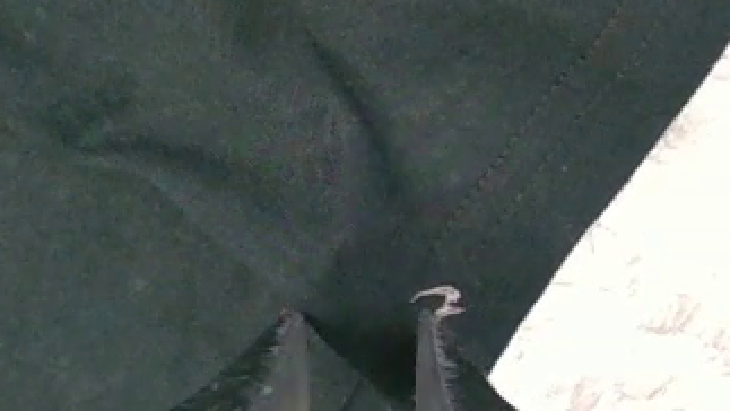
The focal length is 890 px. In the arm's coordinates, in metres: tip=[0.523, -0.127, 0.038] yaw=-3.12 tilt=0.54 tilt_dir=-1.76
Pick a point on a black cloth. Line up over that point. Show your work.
Black cloth: at (98, 28)
Spot straight below the gripper: (352, 298)
Gap right in the image: about -0.041 m
Gap up in the image: about 0.049 m
Image right, in the arm's axes = (cos(yaw), sin(yaw)) = (cos(-3.12), sin(-3.12)) = (-1.000, -0.022)
Image up, in the arm's axes = (-sin(yaw), cos(yaw)) = (0.022, -1.000)
Move = gap right * image right + gap up * image up = -0.041 * (-1.000, -0.022) + 0.049 * (0.022, -1.000) = (0.042, -0.048) m
New position = tip + move = (0.523, -0.127) + (0.042, -0.048) = (0.565, -0.175) m
Length of the move = sqrt(0.042^2 + (-0.048)^2) = 0.064 m
Already lined up (within 0.02 m)? 0.064 >= 0.02, so no
